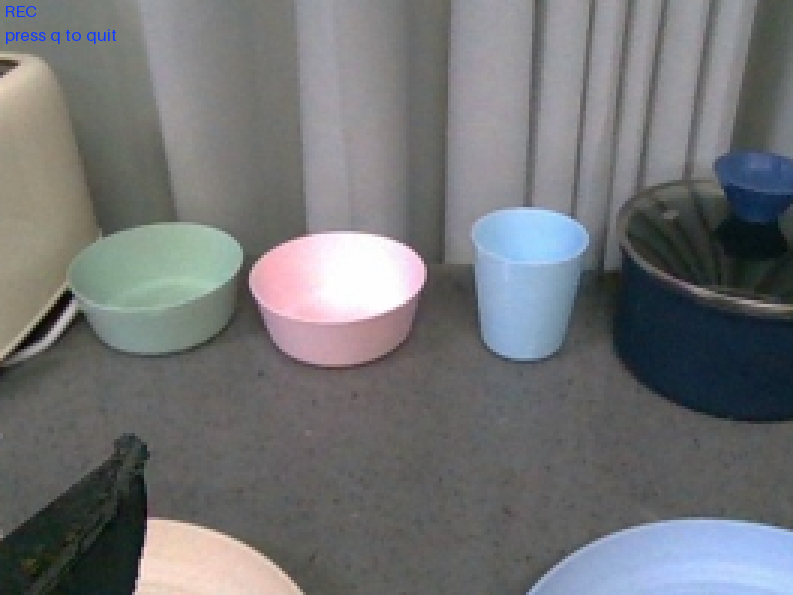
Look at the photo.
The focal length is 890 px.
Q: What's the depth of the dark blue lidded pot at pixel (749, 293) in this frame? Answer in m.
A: 0.502
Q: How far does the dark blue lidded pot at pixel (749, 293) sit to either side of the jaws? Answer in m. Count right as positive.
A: +0.170
